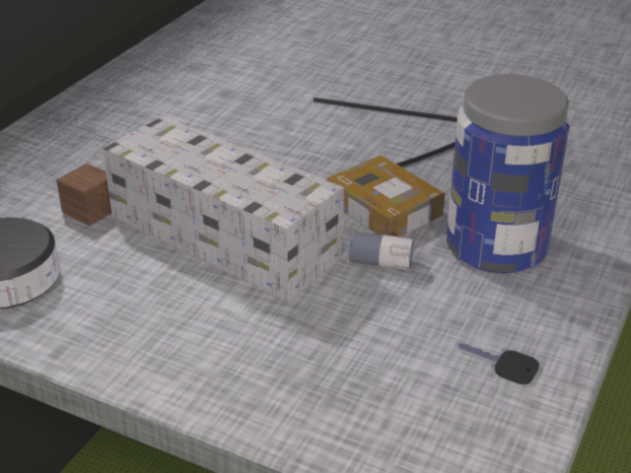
> Based on this photo, what's the distance between the battery located at (381, 250) and the box located at (227, 205)?
13.1cm
> Find the distance between the jar located at (507, 171) and the camera.
73.9cm
> For this image, determine the depth of the box located at (227, 205).
76.0cm
> What's the distance from my viewpoint to the battery located at (381, 250)?
79.2cm
> Quick check: how far is the jar located at (507, 171) from the cube located at (85, 194)?
35.7cm
> Less than 100cm between the lens and the cube located at (85, 194)? (Y/N)
Y
> Relative to the camera, is point (308, 377) farther off than point (98, 173)? (Y/N)
N
